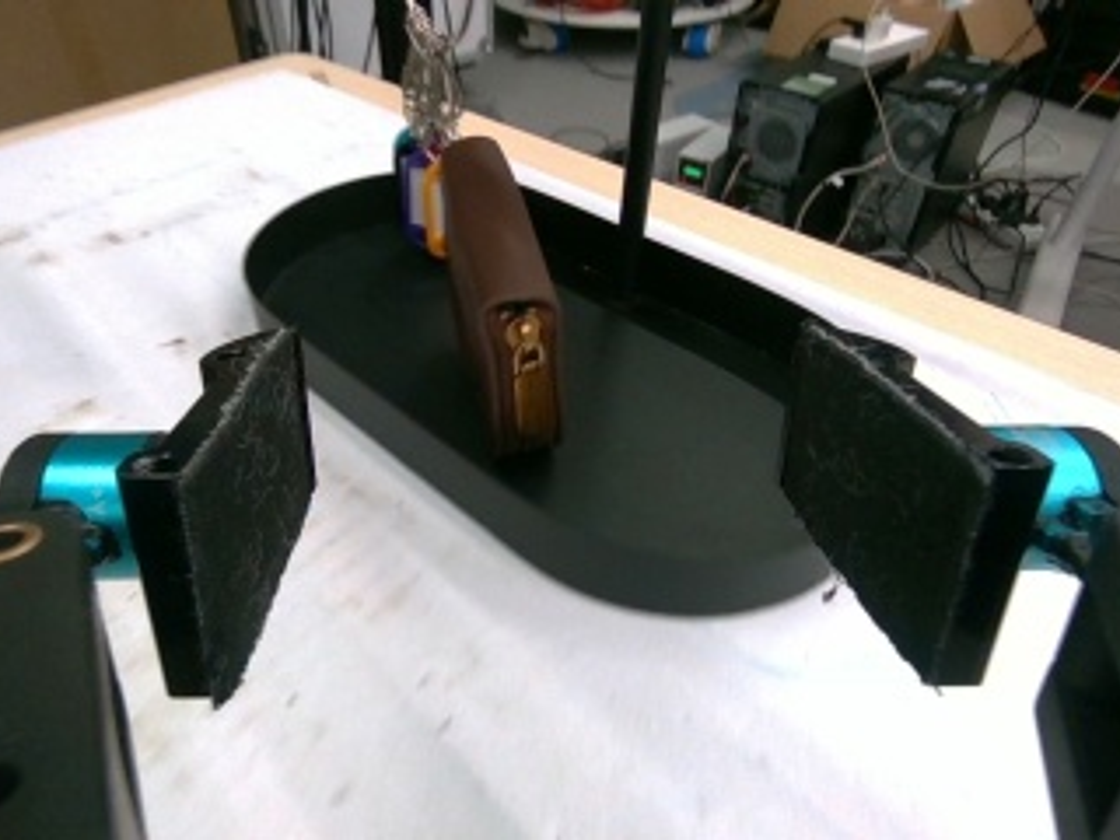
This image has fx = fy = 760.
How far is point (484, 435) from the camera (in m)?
0.295
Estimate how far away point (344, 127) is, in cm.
53.7
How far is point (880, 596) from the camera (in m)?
0.088
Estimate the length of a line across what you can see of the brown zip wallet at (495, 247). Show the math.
True size ≈ 11.9 cm
Endpoints: (475, 136), (532, 450)
Apparent size = √((532 - 475)² + (450 - 136)²) = 319 px
